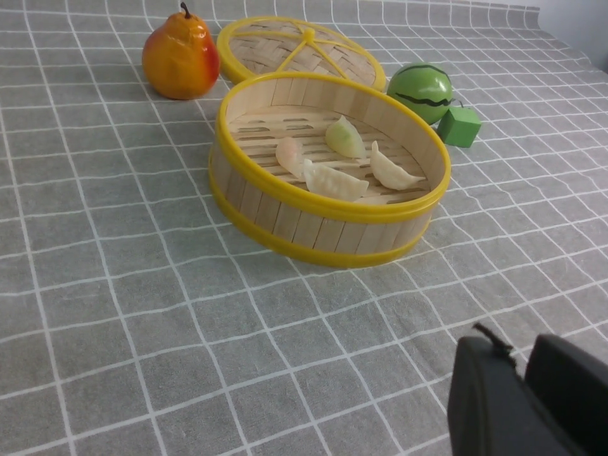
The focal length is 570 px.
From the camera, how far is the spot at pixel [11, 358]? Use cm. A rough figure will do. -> approx. 36 cm
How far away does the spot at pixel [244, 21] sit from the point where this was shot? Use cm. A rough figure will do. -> approx. 78 cm
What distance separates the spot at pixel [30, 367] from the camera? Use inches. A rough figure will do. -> approx. 14 in
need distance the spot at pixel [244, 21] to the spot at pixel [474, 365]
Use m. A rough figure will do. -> approx. 0.75 m
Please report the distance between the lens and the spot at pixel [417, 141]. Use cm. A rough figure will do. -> approx. 57 cm
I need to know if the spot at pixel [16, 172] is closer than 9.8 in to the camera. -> no
